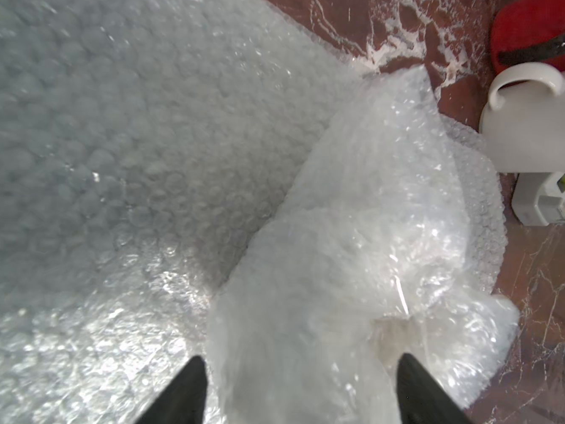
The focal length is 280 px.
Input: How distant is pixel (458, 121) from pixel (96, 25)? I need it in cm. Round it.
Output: ~29 cm
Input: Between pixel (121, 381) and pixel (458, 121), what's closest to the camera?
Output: Pixel (121, 381)
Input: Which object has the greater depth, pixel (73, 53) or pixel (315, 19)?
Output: Pixel (315, 19)
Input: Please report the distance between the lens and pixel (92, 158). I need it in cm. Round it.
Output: ~14 cm
